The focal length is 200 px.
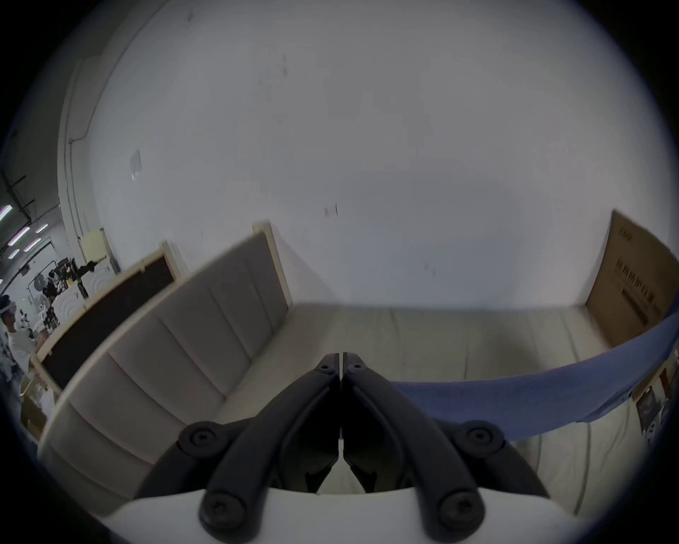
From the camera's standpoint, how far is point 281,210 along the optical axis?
0.699 meters

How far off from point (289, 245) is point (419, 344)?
1.927 feet

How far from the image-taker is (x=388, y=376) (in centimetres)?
49.8

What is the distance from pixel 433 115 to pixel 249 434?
2.234 feet

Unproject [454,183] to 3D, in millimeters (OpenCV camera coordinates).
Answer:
(340, -264, 495)

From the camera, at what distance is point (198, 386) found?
0.392 m

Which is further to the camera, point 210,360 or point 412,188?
point 412,188

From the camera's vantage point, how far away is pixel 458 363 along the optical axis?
47.9cm

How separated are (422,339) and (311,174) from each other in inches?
25.34

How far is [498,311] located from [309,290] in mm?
784

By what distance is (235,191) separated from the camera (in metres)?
0.705

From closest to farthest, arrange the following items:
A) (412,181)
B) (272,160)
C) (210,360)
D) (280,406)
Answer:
(280,406)
(210,360)
(412,181)
(272,160)

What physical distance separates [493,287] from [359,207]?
0.573m

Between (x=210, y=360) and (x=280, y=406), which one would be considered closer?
(x=280, y=406)

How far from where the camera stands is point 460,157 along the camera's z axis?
1.476 ft

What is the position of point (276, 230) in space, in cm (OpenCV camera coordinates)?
(-24.8, -16.7, 74.8)

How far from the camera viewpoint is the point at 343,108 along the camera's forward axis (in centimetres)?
46.9

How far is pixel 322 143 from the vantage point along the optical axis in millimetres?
543

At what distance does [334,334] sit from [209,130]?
3.173 ft

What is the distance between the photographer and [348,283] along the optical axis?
0.776 meters

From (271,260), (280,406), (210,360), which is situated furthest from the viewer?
(271,260)

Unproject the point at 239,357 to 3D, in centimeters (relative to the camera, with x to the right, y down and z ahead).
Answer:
(-31.9, 26.8, 55.2)

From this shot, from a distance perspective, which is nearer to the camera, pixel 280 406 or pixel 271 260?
pixel 280 406
